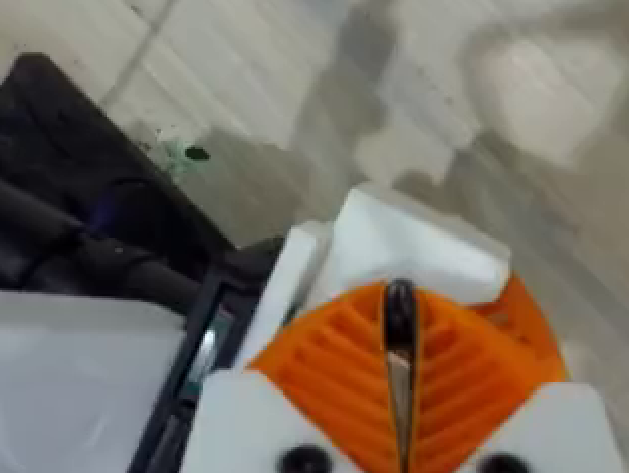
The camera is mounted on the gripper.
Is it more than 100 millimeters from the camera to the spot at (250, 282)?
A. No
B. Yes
B

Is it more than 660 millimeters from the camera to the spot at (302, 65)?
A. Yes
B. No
B

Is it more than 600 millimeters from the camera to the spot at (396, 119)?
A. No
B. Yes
A

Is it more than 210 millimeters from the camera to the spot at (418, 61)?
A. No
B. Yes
B

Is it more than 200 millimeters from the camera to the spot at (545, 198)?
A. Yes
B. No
A

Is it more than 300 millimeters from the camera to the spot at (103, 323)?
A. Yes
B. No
B

